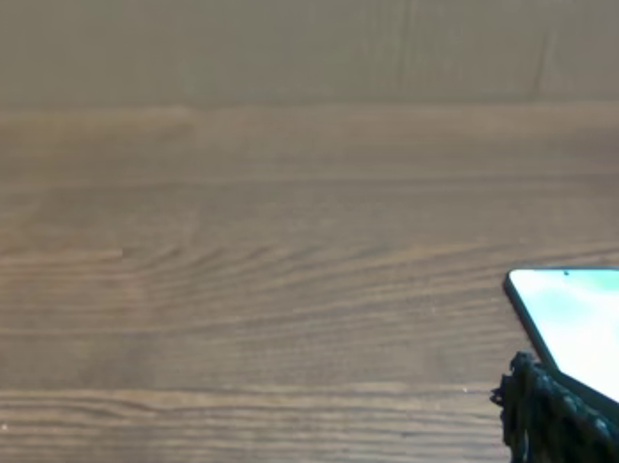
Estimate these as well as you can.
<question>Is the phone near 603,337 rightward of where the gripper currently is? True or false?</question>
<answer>True</answer>
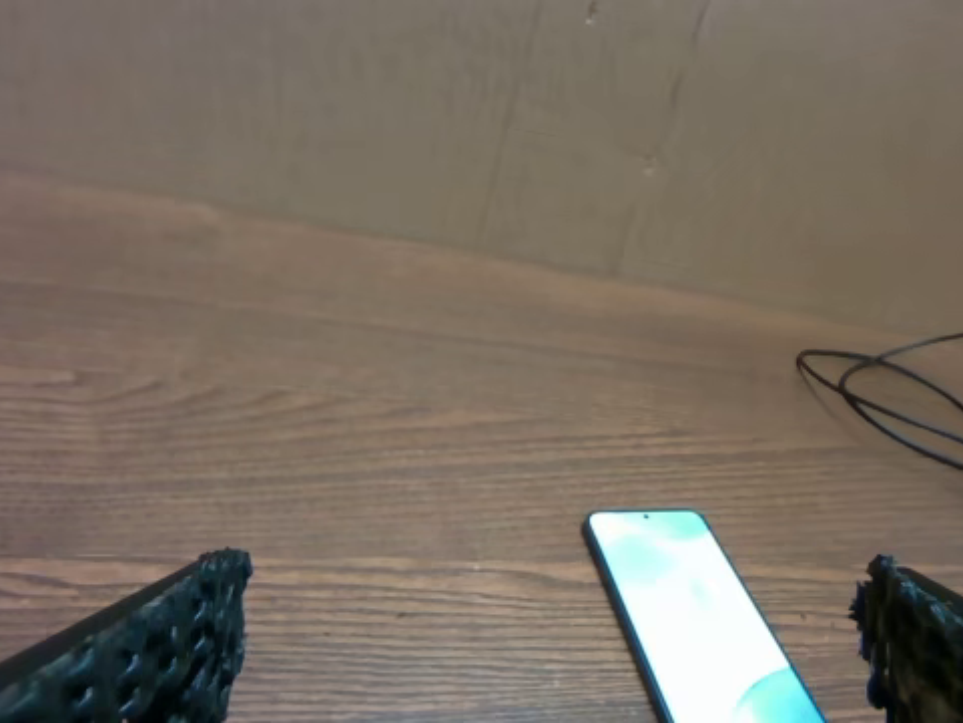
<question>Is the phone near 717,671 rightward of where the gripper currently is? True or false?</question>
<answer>True</answer>
